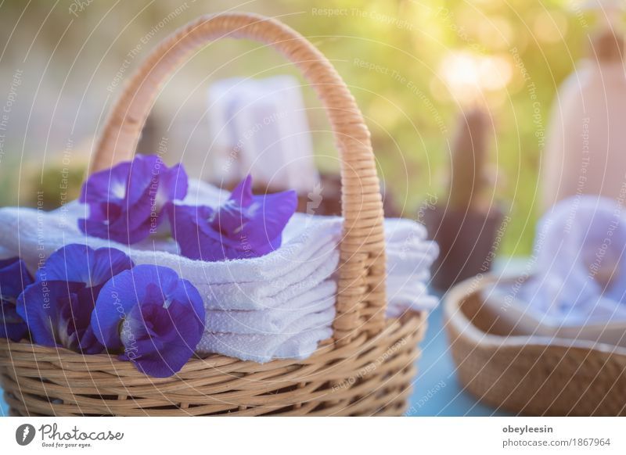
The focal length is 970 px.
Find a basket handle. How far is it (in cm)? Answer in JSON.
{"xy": [346, 134], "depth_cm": 36.6}
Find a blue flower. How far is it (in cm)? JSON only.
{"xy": [233, 225], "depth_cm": 38.0}
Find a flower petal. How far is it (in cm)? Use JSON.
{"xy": [84, 265], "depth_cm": 36.4}
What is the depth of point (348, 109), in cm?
36.7
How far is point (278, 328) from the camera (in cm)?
35.5
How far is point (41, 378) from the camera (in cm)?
36.1
